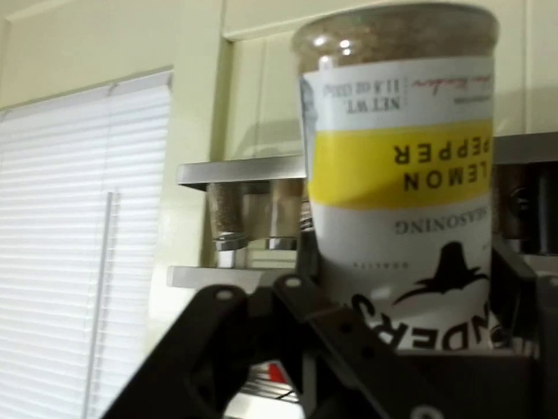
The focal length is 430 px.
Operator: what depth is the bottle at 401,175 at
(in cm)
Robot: 12.2 cm
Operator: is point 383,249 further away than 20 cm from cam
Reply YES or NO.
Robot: NO
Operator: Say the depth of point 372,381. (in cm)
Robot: 7.5 cm
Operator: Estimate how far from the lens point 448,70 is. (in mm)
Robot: 116 mm
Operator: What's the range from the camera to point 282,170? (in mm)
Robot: 456 mm
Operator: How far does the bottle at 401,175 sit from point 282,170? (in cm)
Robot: 33.7 cm
